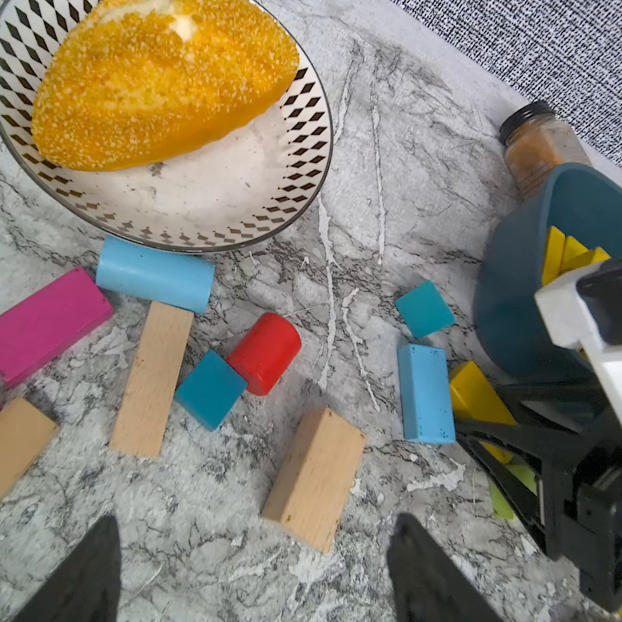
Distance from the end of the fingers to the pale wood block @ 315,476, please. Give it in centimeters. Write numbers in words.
twelve centimetres
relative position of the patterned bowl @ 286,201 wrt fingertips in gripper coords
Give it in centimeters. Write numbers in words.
right two centimetres; up two centimetres; forward nineteen centimetres
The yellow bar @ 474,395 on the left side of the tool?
no
